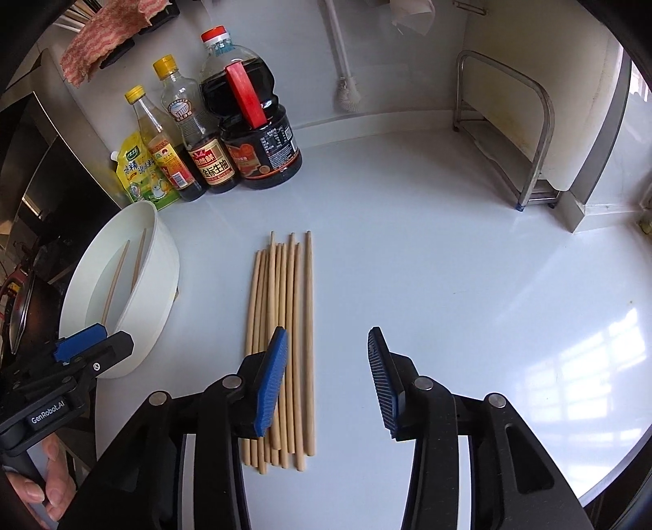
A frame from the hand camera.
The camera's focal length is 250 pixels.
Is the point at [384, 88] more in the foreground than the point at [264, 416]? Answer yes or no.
no

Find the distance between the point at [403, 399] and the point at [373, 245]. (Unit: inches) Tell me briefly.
Close to 8.4 in.

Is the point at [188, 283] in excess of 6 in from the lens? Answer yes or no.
yes

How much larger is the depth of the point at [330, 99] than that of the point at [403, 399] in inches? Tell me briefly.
10.4 in, approximately.

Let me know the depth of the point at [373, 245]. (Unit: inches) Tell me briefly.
It's 10.7 in away.

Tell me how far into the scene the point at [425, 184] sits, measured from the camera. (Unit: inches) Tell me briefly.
Roughly 11.9 in.

